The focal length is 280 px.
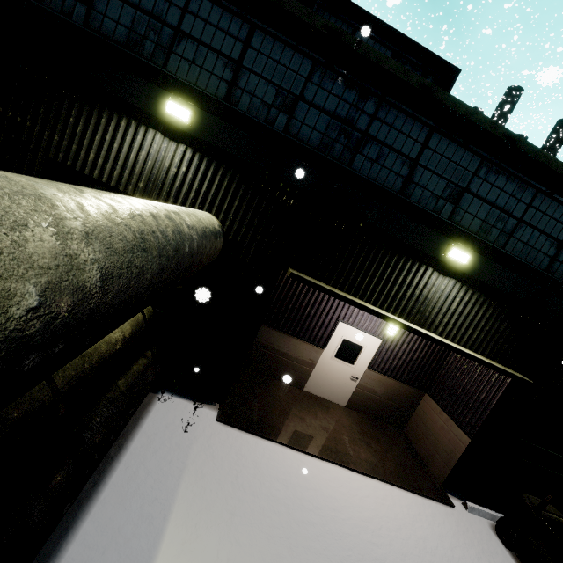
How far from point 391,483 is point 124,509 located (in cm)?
567

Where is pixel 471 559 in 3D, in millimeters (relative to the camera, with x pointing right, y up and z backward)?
(3733, -5482, -5543)

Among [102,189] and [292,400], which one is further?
[292,400]

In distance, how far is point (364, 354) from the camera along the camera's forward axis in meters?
8.61

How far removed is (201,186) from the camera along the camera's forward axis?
17.9 feet

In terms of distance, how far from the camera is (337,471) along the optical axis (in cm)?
619

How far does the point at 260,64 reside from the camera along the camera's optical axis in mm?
5223

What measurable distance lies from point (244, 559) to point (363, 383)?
587 centimetres

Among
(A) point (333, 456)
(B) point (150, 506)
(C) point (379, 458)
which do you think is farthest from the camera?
(C) point (379, 458)

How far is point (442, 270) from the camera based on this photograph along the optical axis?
6.08m

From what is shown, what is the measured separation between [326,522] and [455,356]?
6058 mm

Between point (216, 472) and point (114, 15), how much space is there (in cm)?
817

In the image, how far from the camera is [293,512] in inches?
188

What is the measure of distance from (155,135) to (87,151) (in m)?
1.29

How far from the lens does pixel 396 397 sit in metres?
8.94

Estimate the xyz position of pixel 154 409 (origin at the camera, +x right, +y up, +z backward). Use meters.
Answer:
(-2.49, -2.51, -5.51)

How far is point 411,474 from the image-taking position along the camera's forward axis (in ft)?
23.5

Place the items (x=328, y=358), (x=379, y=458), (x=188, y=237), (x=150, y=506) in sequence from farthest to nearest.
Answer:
(x=328, y=358), (x=379, y=458), (x=150, y=506), (x=188, y=237)

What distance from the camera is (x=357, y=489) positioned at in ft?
19.5

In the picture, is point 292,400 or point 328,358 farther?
point 328,358

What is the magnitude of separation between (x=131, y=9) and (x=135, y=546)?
8.18 m

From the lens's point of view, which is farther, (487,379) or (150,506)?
(487,379)

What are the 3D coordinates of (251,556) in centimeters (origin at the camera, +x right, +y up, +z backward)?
(-42, -378, -388)
